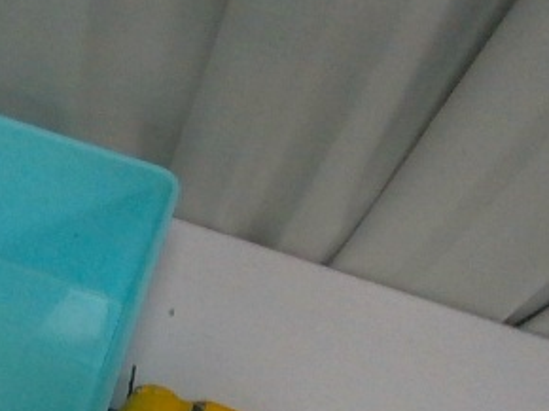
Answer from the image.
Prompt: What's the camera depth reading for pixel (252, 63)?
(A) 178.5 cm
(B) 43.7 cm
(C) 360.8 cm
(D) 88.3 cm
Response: B

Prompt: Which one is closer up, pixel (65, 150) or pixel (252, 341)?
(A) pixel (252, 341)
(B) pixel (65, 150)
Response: B

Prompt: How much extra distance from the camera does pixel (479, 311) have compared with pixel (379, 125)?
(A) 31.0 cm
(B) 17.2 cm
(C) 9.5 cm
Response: C

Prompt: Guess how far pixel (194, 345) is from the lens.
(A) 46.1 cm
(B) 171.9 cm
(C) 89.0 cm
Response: A

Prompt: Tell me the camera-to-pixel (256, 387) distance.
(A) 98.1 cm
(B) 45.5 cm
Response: B

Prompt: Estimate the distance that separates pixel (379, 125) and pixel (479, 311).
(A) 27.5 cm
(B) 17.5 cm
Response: B

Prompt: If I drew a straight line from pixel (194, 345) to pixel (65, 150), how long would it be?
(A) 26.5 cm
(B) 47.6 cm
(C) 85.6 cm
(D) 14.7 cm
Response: D

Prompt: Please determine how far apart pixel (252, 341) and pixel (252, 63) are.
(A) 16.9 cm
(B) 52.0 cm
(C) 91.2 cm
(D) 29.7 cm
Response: A

